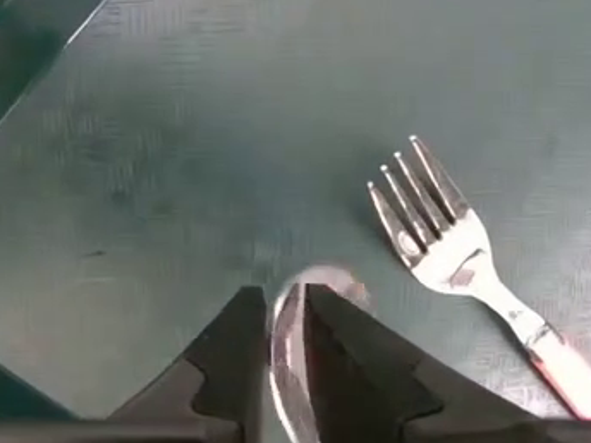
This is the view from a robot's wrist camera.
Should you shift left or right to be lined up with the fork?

right

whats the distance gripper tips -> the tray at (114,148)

7.2 centimeters

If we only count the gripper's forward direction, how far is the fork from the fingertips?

6.9 centimeters

